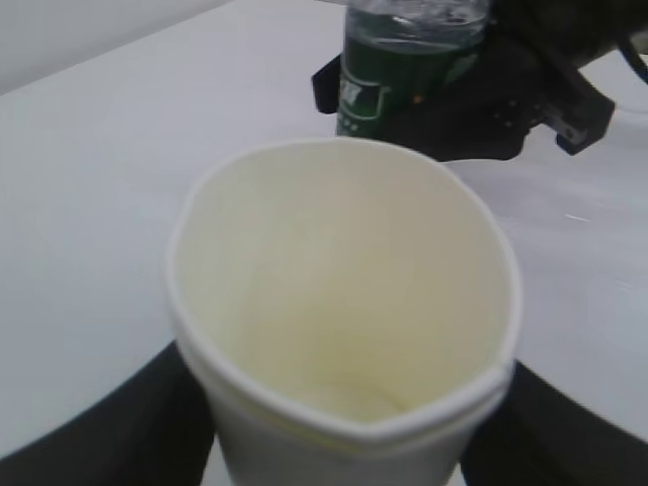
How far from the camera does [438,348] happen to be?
0.115 meters

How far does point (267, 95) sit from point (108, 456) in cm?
38.9

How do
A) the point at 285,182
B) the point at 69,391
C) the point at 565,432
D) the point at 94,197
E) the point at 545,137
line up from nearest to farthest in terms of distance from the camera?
the point at 565,432
the point at 285,182
the point at 69,391
the point at 94,197
the point at 545,137

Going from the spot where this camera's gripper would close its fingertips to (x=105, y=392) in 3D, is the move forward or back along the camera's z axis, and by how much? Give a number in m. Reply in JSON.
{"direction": "forward", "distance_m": 0.077}

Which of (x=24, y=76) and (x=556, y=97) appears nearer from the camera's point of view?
(x=556, y=97)

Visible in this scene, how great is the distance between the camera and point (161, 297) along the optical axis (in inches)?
9.39

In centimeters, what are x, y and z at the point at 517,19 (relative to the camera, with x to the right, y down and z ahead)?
(9.1, -9.8, 23.7)

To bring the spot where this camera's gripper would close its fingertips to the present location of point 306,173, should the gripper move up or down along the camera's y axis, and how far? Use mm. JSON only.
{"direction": "up", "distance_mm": 44}

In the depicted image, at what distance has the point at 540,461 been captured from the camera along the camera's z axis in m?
0.070

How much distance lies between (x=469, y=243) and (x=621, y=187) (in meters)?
0.289

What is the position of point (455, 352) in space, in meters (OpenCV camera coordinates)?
(0.028, 0.027, 0.109)

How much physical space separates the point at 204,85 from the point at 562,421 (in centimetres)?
41.9

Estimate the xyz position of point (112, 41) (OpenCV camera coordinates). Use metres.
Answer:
(-0.220, -0.193, 0.522)

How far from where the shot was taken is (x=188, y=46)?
519 millimetres

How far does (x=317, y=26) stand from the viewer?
58.8 centimetres

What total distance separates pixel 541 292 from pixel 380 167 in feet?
0.583

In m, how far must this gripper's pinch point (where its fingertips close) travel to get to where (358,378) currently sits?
0.032

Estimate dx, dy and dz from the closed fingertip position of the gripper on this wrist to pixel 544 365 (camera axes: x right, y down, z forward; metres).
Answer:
(0.093, 0.028, 0.096)

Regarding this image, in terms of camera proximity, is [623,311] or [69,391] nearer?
[69,391]

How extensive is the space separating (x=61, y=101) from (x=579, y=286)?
393 millimetres

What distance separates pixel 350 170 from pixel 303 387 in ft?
0.239

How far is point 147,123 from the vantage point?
0.380 metres

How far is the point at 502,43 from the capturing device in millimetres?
234

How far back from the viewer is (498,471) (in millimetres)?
88

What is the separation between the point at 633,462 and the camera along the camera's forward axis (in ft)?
0.211

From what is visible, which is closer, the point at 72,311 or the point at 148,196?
the point at 72,311

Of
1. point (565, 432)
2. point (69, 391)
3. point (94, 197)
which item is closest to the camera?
point (565, 432)
